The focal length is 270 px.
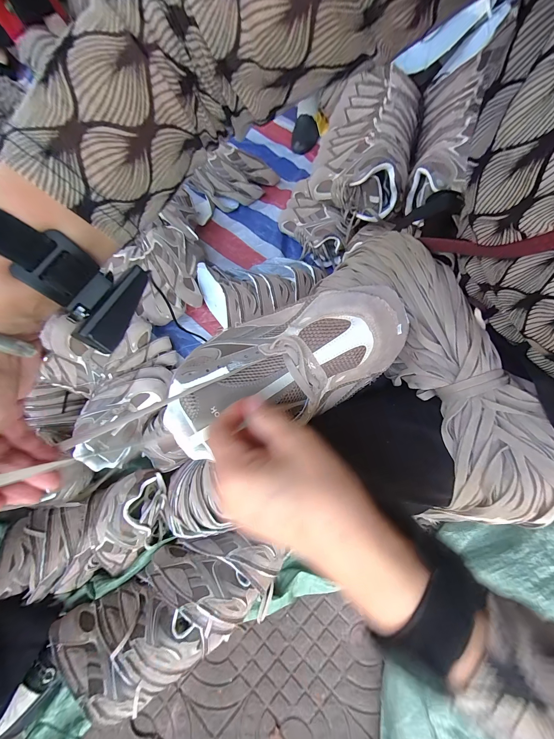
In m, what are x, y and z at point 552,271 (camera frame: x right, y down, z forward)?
(0.167, -0.060, 0.163)

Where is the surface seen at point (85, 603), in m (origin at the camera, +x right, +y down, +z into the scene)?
(-0.436, 0.534, 0.612)

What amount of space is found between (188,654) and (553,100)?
0.84 m

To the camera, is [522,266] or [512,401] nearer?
[522,266]

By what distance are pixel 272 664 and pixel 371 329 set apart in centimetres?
83.1

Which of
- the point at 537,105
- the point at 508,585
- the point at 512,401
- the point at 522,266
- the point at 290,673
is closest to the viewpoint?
the point at 537,105

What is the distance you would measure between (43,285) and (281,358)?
0.596ft

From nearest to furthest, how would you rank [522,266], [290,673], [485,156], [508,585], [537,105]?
[537,105] < [485,156] < [522,266] < [508,585] < [290,673]

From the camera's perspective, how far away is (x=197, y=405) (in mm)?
242

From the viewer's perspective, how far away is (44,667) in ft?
1.96

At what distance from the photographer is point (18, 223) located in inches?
5.60

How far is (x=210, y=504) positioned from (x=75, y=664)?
402 millimetres

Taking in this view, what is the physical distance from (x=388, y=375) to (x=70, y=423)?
0.77 m

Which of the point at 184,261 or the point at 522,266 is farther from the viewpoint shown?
the point at 184,261

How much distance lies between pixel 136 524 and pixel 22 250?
57.8 centimetres

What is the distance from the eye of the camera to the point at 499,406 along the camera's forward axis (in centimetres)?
23.2

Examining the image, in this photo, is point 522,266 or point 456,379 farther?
point 456,379

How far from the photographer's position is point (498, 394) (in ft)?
0.77

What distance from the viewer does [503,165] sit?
14.9cm

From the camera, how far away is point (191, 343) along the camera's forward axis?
0.84 metres

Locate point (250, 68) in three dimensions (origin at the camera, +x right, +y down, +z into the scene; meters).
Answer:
(-0.015, -0.172, 0.154)

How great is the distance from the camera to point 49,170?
5.54 inches

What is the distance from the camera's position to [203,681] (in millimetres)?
625
